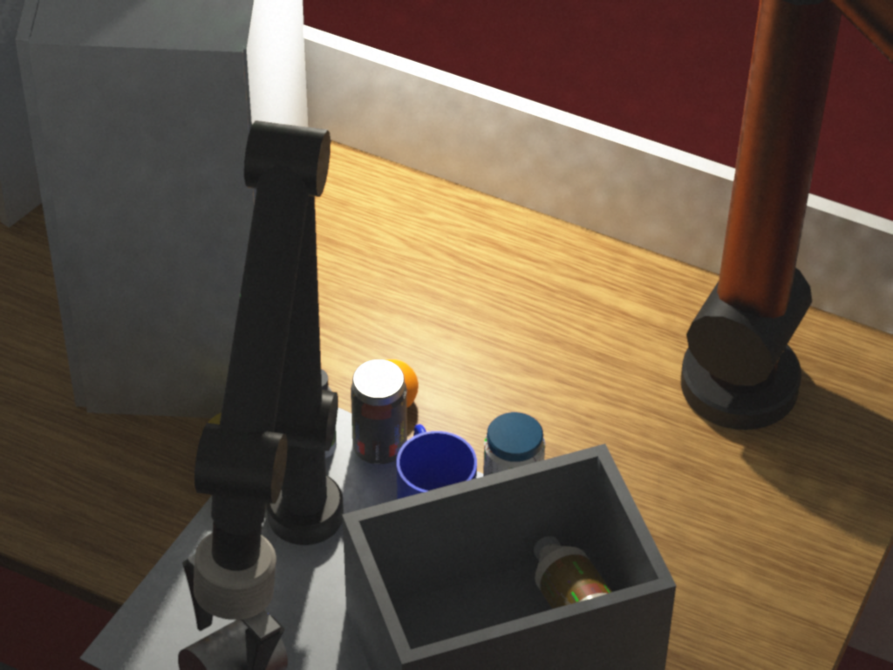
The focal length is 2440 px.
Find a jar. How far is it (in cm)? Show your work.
Position in the image: (378, 412)
Edge pixels: (351, 412), (406, 412)
Span in pixels = 406 − 351 = 55 px
Actual span ≈ 6.3 cm
Distance = focal length × actual span ÷ span in pixels = 2440 × 6.3 ÷ 55 = 279.5 cm
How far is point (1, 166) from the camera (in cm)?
302.6
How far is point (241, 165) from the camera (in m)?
2.583
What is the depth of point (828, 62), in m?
2.511
